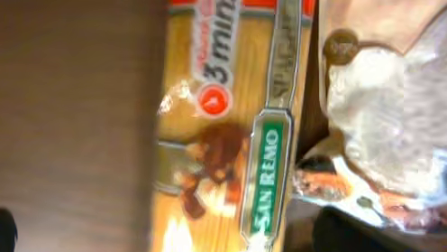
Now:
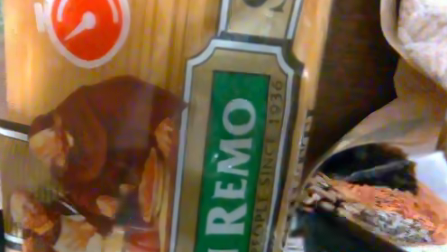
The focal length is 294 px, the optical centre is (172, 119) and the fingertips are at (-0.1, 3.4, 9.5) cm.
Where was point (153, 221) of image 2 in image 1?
[239, 179]
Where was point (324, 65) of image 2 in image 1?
[301, 118]
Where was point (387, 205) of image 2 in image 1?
[327, 183]
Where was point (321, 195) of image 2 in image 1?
[300, 181]
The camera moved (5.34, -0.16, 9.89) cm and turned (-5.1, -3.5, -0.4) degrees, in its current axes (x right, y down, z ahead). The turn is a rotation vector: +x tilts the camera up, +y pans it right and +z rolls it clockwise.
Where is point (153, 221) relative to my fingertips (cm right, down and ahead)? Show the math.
Same point in image 1: (239, 179)
Lens distortion: small
Without the rotation = (239, 179) rotated by (5.1, 3.5, 0.4) degrees = (257, 153)
Disparity in x = 257 − 153 = 104 px
Pixels from centre = 257 − 172 = 85 px
Depth = (focal length × move right − pixels from centre × move ahead) / disparity = (294 × 5.34 − 85 × 9.89) / 104 = (1569.96 − 840.65) / 104 = 729.31 / 104 = 7.0 cm
Right of the camera = (x − centre x) × depth / focal length = (153 − 172) × 7.0 / 294 = -0.5 cm
Down from the camera = (y − centre y) × depth / focal length = (221 − 119) × 7.0 / 294 = 2.4 cm
Offset = (right, down, depth) − fingertips = (-0.5, 2.4, 7.0) − (-0.1, 3.4, 9.5) = (-0.4, -1.0, -2.5) cm
Between the fingers? no
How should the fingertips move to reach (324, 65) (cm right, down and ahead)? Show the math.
Same point in image 1: (301, 118)
Lens distortion: small
Without the rotation = (301, 118) rotated by (5.1, 3.5, 0.4) degrees = (324, 92)
Disparity in y = 92 − 65 = 27 px
Pixels from centre = 92 − 119 = -27 px
Depth = (focal length × move down − pixels from centre × move ahead) / disparity = (294 × (-0.16) − (-27) × 9.89) / 27 = (-47.04 − (-267.03)) / 27 = 219.99 / 27 = 8.1 cm
Right of the camera = (x − centre x) × depth / focal length = (324 − 172) × 8.1 / 294 = 4.2 cm
Down from the camera = (y − centre y) × depth / focal length = (65 − 119) × 8.1 / 294 = -1.5 cm
Offset = (right, down, depth) − fingertips = (4.2, -1.5, 8.1) − (-0.1, 3.4, 9.5) = (4.3, -4.9, -1.4) cm
Between the fingers? no
